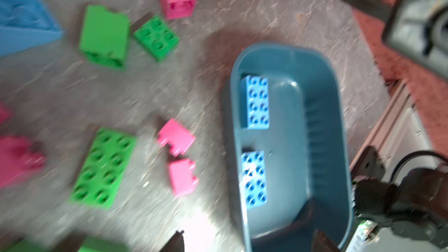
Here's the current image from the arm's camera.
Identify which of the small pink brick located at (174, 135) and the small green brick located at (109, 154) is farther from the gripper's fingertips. The small green brick.
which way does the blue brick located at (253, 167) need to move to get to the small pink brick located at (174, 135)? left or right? Left.
